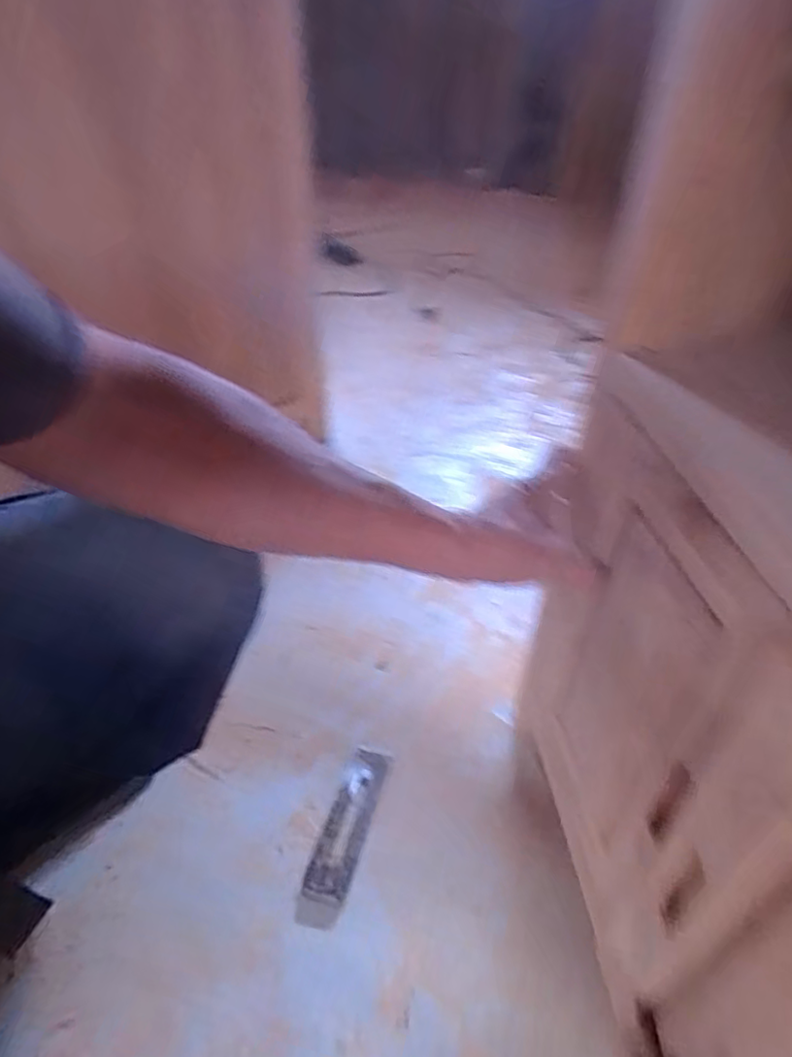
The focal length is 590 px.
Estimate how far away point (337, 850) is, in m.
0.583
